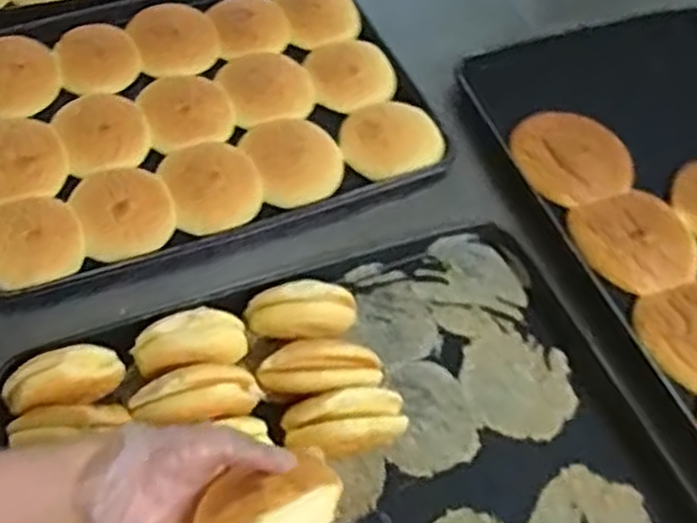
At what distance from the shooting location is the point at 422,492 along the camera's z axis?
77.9 centimetres

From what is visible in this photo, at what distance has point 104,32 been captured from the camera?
3.048 feet

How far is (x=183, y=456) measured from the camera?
0.538 meters

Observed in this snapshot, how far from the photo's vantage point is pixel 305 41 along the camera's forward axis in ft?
3.233

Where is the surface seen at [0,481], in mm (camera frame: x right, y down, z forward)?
(-223, 142, 473)

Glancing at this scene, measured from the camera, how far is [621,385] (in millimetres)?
863

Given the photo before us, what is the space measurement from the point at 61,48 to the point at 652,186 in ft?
2.446

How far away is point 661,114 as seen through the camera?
1.010 meters

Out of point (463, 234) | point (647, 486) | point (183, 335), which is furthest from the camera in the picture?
point (463, 234)

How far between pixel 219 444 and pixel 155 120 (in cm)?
46.7

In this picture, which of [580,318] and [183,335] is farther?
[580,318]

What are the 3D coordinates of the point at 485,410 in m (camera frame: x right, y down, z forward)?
(0.125, 0.140, 0.826)

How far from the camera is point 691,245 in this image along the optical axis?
3.009ft

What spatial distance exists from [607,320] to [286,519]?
46.8 cm

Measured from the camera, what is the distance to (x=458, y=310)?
0.871 meters

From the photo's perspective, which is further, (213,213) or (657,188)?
(657,188)

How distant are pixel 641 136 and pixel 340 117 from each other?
0.359 m

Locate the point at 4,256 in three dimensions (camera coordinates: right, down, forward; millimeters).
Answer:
(-365, -1, 753)

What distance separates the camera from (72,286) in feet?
2.511

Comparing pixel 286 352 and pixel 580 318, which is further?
pixel 580 318

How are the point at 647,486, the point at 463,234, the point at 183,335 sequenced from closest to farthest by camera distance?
the point at 183,335
the point at 647,486
the point at 463,234

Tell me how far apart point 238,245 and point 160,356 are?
0.169 m

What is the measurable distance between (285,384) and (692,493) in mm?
379
